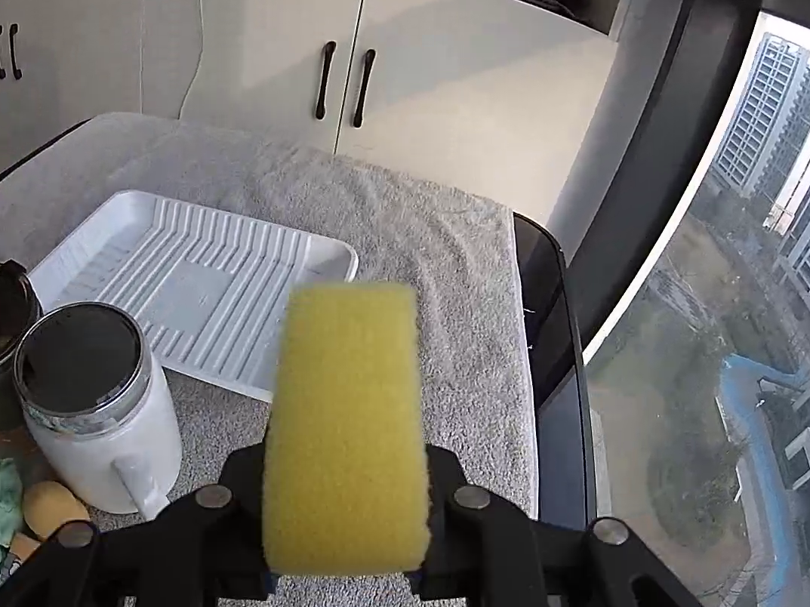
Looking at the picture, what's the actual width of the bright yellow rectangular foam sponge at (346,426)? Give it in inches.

approximately 1.0 in

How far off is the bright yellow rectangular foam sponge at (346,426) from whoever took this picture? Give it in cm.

approximately 7.2 cm

